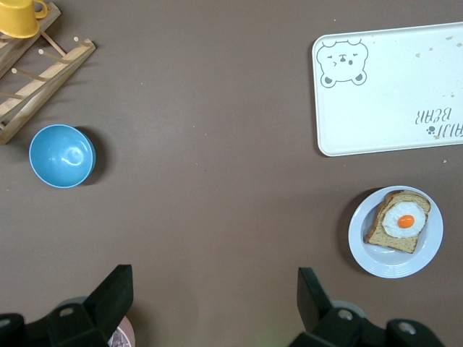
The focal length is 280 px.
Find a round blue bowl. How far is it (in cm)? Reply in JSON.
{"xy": [61, 152], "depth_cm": 62.9}
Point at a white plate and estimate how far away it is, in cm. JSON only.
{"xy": [383, 262], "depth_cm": 65.7}
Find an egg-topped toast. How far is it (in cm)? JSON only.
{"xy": [401, 217], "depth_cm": 61.7}
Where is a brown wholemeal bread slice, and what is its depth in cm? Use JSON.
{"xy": [377, 235], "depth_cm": 64.1}
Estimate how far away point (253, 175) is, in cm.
65.4
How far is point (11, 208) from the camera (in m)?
0.656
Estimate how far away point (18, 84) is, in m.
0.627
